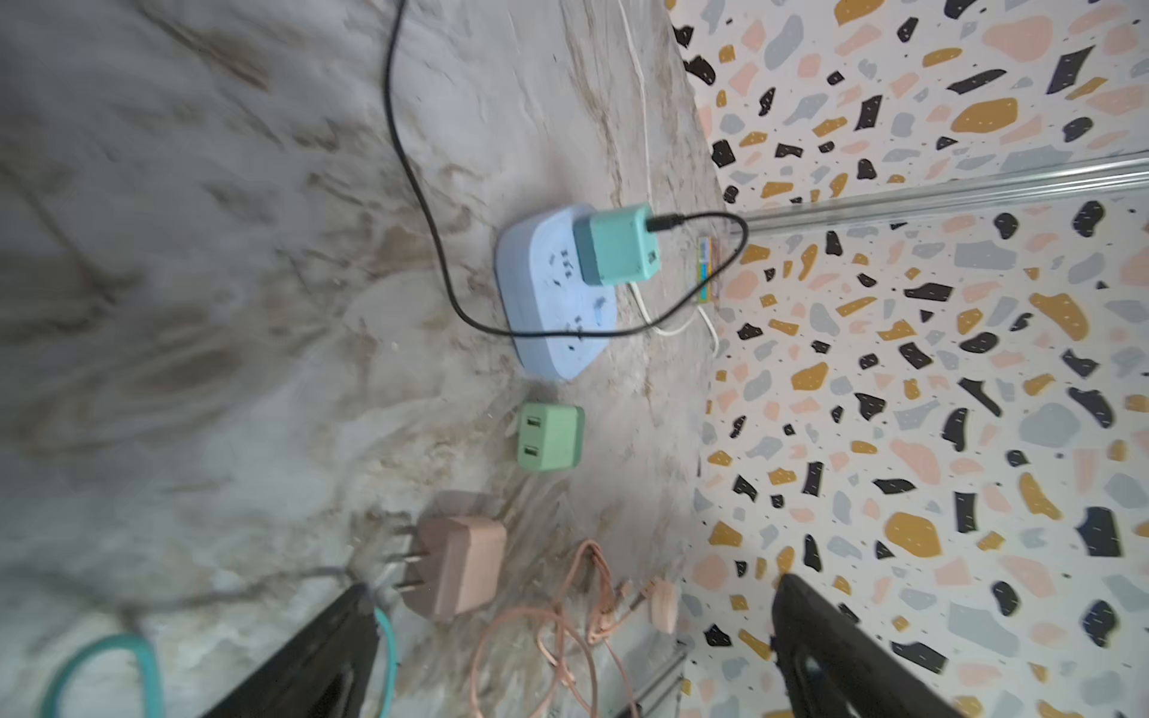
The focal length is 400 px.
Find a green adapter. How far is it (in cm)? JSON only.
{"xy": [548, 425], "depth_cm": 25.9}
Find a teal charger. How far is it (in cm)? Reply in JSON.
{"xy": [616, 245], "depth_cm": 24.6}
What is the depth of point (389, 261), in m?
0.187
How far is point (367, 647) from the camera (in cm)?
9.0
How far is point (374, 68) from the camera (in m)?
0.175
